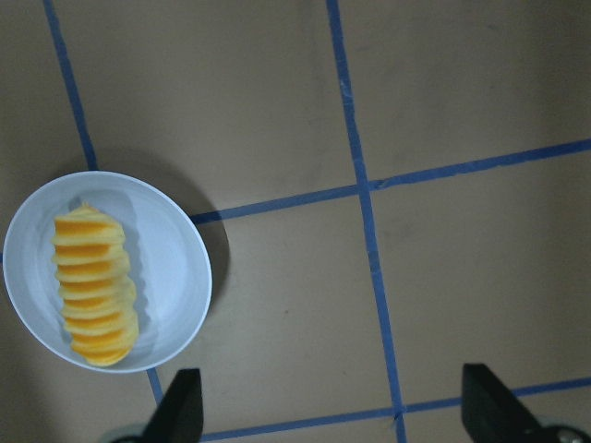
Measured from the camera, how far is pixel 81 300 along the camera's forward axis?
0.385 meters

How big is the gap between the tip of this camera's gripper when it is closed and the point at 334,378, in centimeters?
30.2

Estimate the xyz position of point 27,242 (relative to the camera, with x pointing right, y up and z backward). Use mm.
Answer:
(-258, -20, -408)

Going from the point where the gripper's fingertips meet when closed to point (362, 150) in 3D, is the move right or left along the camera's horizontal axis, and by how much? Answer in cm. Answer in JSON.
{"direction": "right", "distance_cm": 4.7}

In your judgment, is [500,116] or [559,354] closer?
[500,116]

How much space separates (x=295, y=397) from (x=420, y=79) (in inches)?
13.20

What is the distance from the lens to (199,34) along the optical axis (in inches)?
14.71

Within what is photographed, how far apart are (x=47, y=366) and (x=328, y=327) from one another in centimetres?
30.3

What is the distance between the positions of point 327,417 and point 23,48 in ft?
1.515

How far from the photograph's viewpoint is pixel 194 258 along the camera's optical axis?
1.351 feet

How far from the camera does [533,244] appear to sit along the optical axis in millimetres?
402

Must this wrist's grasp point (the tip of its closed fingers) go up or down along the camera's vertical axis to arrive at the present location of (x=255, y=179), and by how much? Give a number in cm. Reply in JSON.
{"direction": "up", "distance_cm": 9.7}

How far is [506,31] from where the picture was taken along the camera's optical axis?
14.26 inches

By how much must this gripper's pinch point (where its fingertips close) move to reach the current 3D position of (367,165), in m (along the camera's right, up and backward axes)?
(0.052, 0.109, -0.232)

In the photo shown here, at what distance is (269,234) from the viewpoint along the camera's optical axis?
41.2cm

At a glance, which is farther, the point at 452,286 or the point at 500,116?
the point at 452,286

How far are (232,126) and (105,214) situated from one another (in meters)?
0.149

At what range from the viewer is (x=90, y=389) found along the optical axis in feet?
1.509

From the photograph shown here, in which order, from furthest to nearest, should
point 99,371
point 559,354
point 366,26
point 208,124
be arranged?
point 99,371
point 559,354
point 208,124
point 366,26

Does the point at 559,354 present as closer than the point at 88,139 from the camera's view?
No

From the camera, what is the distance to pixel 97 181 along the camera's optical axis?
0.391 meters

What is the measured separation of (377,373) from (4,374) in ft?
1.310

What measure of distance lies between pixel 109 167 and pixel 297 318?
23.3 cm

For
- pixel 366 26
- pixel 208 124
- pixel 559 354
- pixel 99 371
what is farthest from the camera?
pixel 99 371

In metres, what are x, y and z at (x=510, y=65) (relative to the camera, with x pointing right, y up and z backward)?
(0.183, 0.134, -0.368)

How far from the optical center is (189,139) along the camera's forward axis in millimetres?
395

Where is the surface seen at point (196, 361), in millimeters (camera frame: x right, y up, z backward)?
(-105, -145, -446)
